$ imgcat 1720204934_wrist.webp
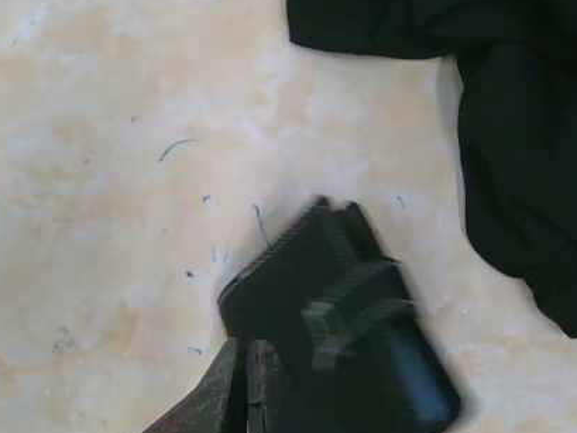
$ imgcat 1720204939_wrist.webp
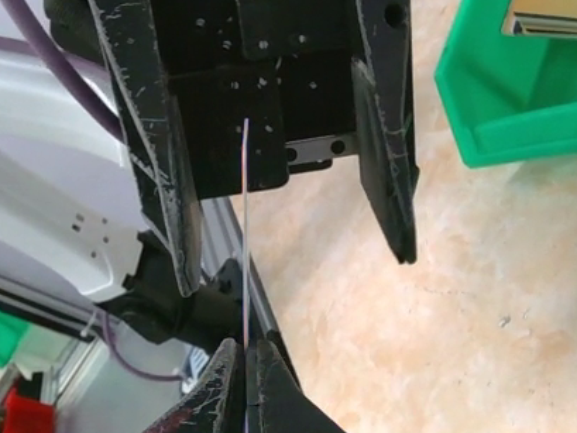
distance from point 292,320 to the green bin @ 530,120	284mm
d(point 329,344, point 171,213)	343mm
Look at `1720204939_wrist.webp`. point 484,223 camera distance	422mm
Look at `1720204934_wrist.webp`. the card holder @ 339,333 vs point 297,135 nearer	The card holder @ 339,333
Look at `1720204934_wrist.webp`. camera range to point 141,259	270mm
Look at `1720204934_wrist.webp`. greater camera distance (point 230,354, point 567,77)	Point 567,77
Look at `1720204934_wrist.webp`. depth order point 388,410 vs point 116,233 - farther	Point 116,233
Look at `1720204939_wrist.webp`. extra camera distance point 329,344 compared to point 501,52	79mm
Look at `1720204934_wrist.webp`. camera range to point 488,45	276mm
